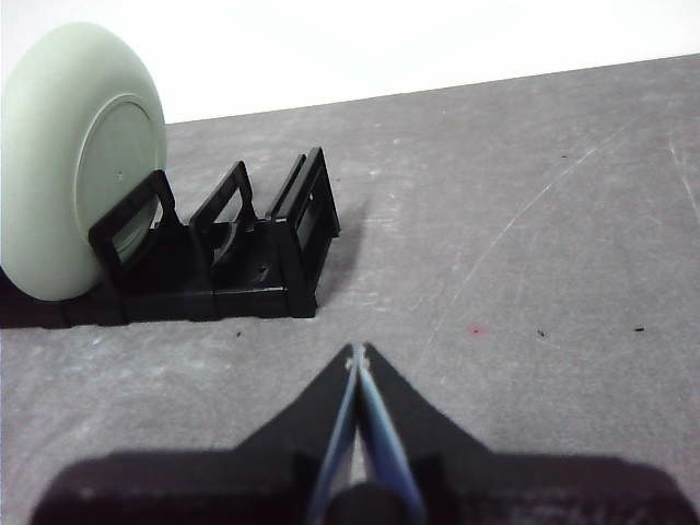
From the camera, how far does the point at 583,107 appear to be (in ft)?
1.843

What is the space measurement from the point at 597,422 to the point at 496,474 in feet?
0.695

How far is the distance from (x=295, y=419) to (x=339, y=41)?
2.358 feet

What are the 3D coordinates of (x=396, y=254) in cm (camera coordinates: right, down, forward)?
(2.9, -0.5, 38.5)

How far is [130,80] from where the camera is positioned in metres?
0.346

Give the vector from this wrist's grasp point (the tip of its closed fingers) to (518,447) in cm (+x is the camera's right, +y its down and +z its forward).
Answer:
(7.5, 6.2, 9.8)

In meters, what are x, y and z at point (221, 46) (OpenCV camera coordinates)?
(-0.206, -0.322, 0.743)

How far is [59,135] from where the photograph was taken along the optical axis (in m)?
0.286

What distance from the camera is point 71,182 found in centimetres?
30.3

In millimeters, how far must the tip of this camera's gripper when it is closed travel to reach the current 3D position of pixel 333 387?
33

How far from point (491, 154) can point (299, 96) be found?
14.98 inches

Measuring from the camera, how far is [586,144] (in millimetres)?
482

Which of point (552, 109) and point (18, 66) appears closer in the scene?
point (18, 66)

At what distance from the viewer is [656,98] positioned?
0.546 metres

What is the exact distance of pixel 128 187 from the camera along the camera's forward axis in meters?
0.376

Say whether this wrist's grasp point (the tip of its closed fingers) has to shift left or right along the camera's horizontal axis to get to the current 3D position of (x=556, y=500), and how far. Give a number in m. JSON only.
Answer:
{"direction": "right", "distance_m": 0.021}

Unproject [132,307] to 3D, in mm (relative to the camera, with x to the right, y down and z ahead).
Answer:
(-165, 34, 361)

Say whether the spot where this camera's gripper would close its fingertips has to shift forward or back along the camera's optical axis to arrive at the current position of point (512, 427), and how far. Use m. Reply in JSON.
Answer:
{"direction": "forward", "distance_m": 0.108}

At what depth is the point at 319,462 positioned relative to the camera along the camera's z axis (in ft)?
0.247

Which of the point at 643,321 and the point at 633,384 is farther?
the point at 643,321

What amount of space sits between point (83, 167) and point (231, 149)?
35.7cm

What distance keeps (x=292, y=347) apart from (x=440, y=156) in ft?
0.961

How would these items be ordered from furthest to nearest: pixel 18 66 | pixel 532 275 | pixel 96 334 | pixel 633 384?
1. pixel 96 334
2. pixel 532 275
3. pixel 18 66
4. pixel 633 384

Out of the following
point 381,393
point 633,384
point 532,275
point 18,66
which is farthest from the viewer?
point 532,275

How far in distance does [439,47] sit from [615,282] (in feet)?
1.663

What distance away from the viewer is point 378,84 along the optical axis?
743 millimetres
